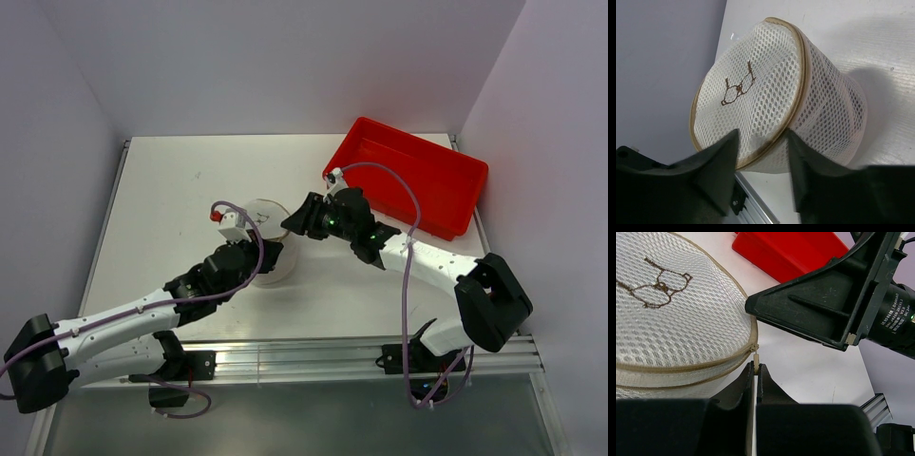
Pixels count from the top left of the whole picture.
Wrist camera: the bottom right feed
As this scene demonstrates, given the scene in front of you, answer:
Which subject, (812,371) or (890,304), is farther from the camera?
(812,371)

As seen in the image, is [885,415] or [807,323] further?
[885,415]

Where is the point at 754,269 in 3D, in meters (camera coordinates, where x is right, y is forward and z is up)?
(-0.026, 0.437, 0.181)

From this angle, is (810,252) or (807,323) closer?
(807,323)

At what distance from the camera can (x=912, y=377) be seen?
0.581m

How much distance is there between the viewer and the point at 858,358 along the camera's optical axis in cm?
62.2

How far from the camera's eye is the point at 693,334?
0.402 feet

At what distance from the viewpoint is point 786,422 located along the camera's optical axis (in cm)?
3.1

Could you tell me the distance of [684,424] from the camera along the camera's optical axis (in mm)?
31

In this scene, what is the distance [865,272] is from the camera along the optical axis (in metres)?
0.135

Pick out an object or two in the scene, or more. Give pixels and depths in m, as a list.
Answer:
- bag [672,316]: 0.119 m

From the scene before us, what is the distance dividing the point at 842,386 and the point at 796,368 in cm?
18.4

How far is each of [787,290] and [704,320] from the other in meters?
0.067

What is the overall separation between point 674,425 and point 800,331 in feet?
0.404

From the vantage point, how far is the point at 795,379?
1.369 ft

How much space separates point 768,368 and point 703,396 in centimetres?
14.6

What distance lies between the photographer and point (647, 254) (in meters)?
0.130

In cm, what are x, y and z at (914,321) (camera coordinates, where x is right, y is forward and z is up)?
(13.1, 15.8, 2.1)
